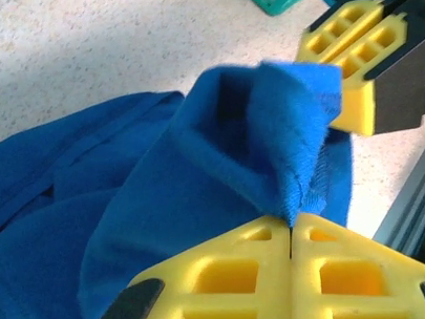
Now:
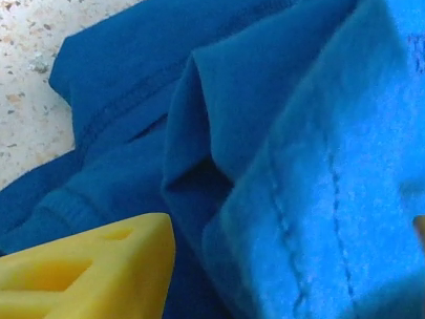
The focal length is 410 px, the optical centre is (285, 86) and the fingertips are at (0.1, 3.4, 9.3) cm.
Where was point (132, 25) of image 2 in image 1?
out of view
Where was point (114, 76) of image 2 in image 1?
out of view
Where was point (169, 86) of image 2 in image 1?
[25, 188]
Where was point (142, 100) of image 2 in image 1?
[6, 201]
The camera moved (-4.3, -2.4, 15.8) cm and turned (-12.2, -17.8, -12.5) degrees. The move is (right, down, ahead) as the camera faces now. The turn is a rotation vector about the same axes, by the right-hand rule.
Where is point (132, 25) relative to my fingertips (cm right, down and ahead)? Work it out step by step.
Same point in image 1: out of view, so can't triangulate
Depth by eye ~ 17.8 cm
Right of the camera = (x - centre x) * depth / focal length = (132 - 285) * 17.8 / 410 = -6.6 cm
Down from the camera = (y - centre y) * depth / focal length = (25 - 86) * 17.8 / 410 = -2.6 cm
From the fingertips = (right, down, depth) - fingertips = (-6.6, -2.6, 17.8) - (0.1, 3.4, 9.3) = (-6.7, -6.0, 8.5) cm
Would closing now pinch that exact spot? no
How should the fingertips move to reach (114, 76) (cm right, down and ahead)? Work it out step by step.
Same point in image 1: out of view, so can't triangulate
Depth by eye ~ 16.4 cm
Right of the camera = (x - centre x) * depth / focal length = (114 - 285) * 16.4 / 410 = -6.8 cm
Down from the camera = (y - centre y) * depth / focal length = (76 - 86) * 16.4 / 410 = -0.4 cm
From the fingertips = (right, down, depth) - fingertips = (-6.8, -0.4, 16.4) - (0.1, 3.4, 9.3) = (-6.9, -3.8, 7.1) cm
Would closing now pinch that exact spot? no
